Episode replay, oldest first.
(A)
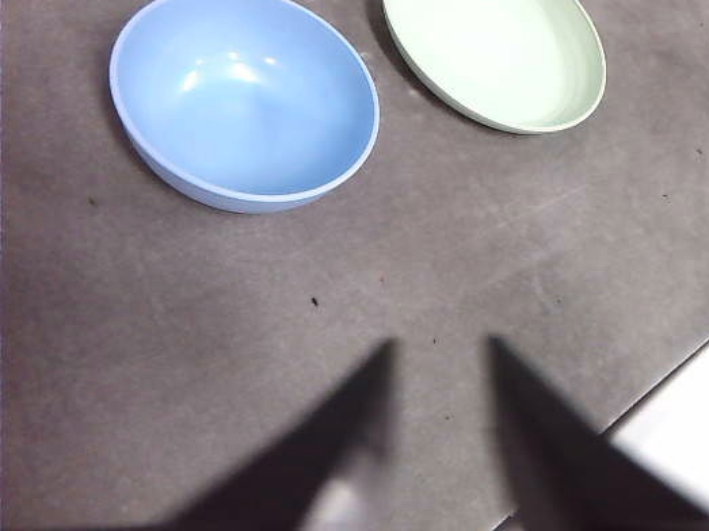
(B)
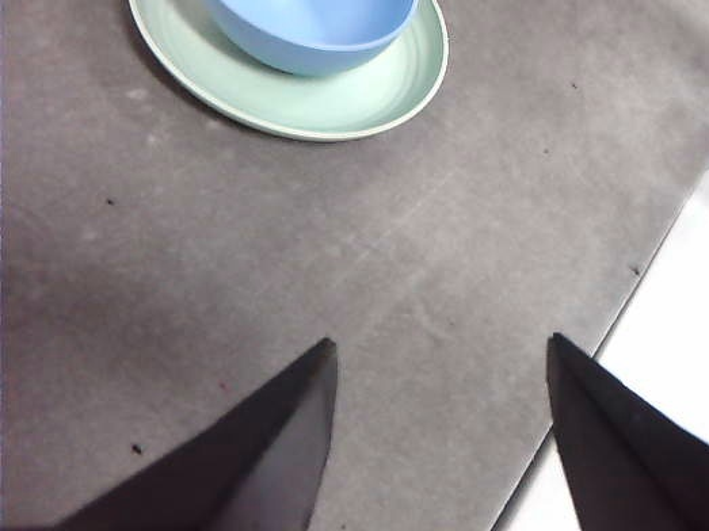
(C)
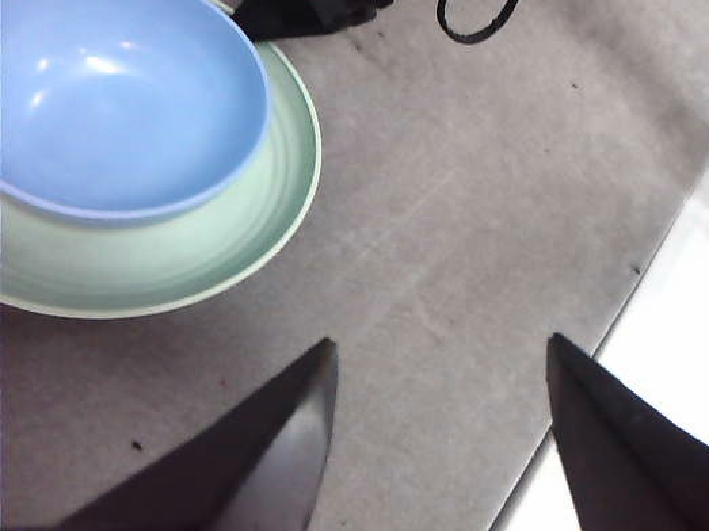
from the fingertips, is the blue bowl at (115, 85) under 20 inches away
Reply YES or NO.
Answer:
YES
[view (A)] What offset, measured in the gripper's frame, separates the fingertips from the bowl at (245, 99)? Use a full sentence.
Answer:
The move that takes the tool tip to the bowl at (245, 99), in its own frame, is 4.7 inches left, 0.1 inches up and 10.4 inches forward.
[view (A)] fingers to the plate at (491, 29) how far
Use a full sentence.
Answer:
The Euclidean distance from the gripper fingertips to the plate at (491, 29) is 16.8 inches.
